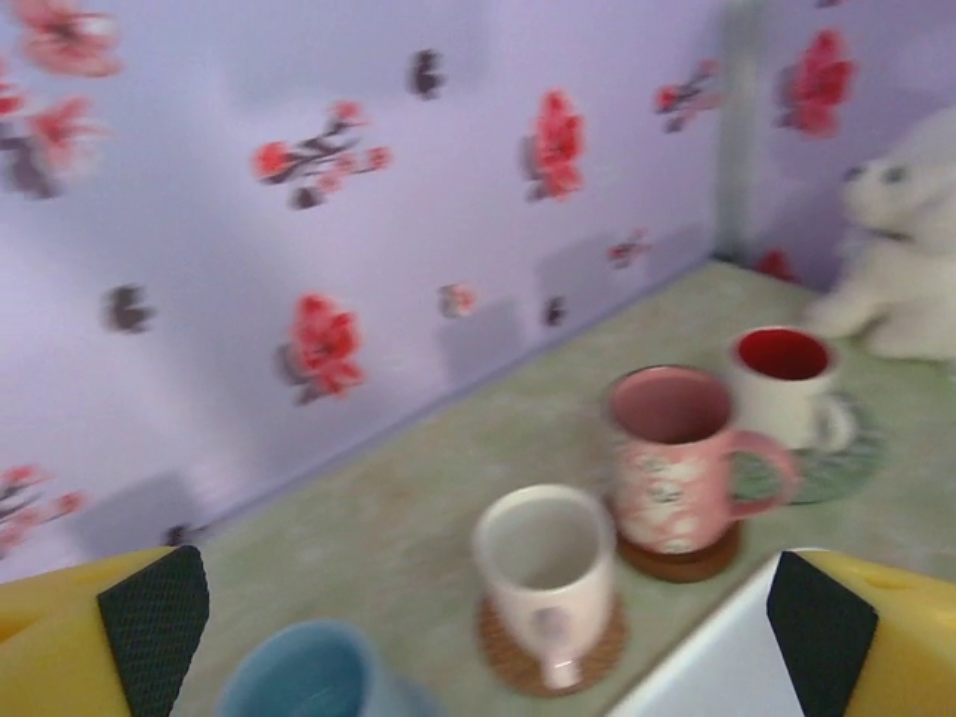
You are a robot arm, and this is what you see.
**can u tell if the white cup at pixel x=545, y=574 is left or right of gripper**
right

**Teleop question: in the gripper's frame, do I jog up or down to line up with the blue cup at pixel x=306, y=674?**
down

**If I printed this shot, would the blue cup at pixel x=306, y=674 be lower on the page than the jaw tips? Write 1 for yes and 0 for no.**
1

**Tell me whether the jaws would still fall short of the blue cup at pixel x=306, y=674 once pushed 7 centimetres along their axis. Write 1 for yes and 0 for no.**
1

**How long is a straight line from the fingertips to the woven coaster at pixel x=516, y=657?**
35.4 centimetres

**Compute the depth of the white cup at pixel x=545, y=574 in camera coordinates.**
41.3 centimetres

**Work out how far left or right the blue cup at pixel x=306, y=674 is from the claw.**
10.8 centimetres to the left

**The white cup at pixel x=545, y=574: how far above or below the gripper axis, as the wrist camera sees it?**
26.2 centimetres down

